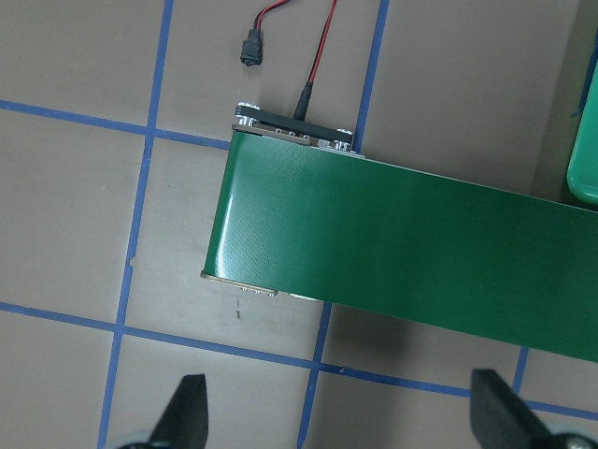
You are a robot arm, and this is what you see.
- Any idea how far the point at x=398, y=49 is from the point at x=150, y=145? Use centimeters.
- 30.4 cm
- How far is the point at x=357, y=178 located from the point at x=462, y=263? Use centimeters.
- 13.6 cm
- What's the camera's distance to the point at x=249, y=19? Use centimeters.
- 49.1 cm
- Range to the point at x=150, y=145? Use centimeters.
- 50.3 cm
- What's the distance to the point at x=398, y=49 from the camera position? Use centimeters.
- 49.0 cm
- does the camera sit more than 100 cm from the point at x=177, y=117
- No
